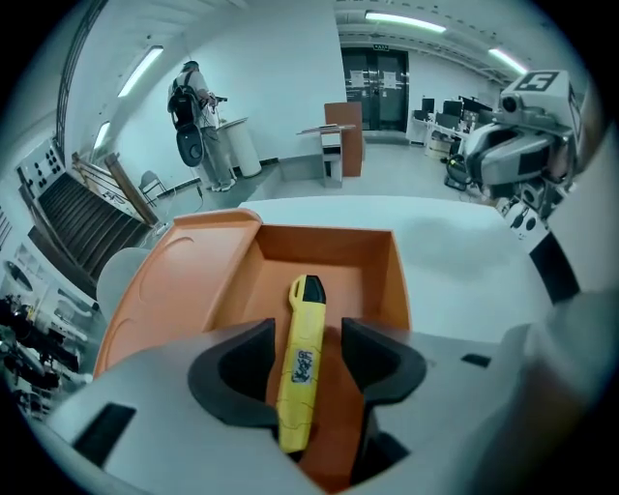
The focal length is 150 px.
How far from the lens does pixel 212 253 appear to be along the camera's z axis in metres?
0.12

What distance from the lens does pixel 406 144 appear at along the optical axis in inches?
119.35

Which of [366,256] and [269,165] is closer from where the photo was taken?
[366,256]

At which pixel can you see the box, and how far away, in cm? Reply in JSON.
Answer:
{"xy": [324, 254], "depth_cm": 15.8}

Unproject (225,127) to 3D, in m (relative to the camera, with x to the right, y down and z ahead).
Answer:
(-1.072, -1.544, 1.403)

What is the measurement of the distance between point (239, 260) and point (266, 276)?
2.46 inches

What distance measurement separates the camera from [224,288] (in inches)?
3.72

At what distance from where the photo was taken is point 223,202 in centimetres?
154.2

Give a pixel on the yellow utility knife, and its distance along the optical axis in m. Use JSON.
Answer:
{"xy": [302, 358], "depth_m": 0.094}

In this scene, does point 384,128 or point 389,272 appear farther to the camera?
point 384,128

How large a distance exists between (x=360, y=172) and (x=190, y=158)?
7.247 feet

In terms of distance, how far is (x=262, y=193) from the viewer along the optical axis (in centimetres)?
172.6

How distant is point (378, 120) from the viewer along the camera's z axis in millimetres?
3035

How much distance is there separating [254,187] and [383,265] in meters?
1.86

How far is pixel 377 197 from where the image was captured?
0.26 metres

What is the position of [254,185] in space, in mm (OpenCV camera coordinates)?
(-689, -785, 1697)

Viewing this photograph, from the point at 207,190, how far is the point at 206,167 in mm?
570

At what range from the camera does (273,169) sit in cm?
198.9

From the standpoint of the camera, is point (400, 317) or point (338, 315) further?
point (338, 315)
